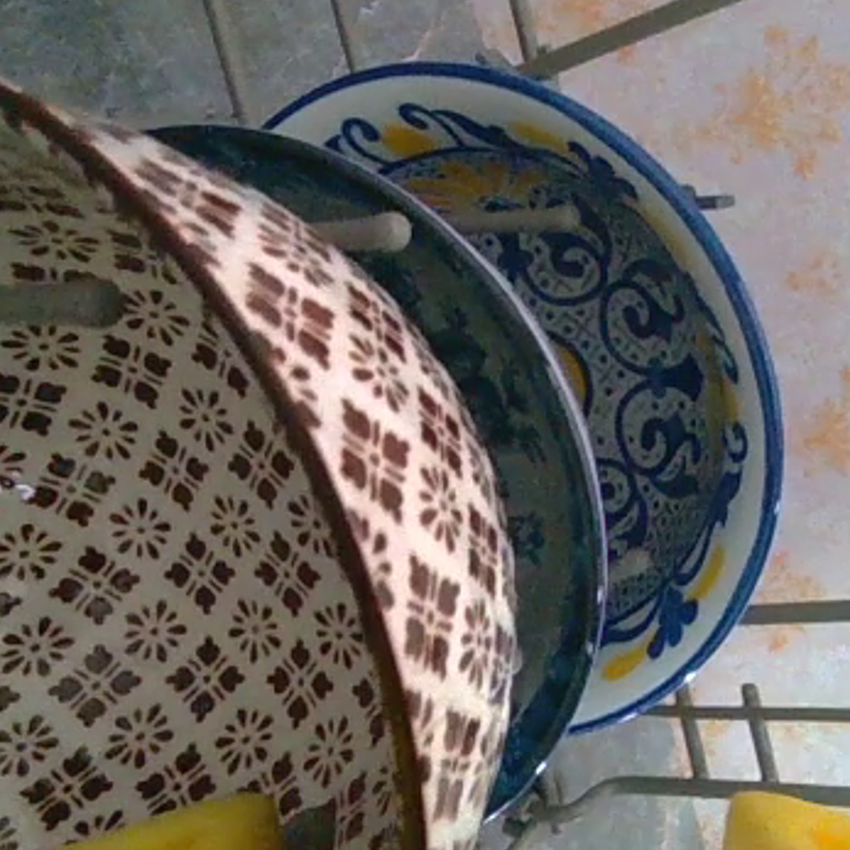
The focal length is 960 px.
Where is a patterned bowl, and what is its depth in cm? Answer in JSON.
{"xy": [640, 297], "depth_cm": 15.5}
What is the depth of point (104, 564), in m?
0.14
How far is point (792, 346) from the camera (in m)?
0.42
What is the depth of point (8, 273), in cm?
11.4
